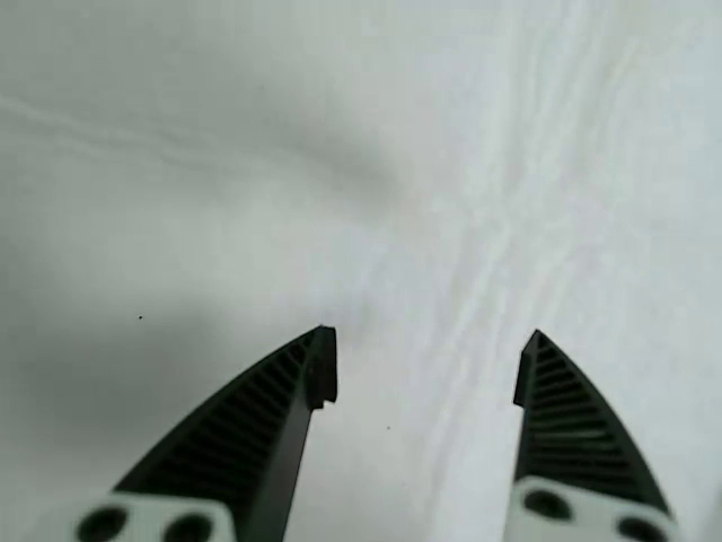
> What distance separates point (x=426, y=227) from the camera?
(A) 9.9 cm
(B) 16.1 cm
(B)
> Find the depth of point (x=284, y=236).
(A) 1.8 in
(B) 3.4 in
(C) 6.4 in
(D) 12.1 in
(C)
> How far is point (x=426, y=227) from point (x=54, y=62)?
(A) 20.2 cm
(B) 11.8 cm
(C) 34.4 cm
(B)
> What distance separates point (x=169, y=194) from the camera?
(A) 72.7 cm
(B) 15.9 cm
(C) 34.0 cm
(B)
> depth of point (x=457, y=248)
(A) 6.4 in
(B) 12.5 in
(A)
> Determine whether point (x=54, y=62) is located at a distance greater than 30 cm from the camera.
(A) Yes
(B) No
(B)
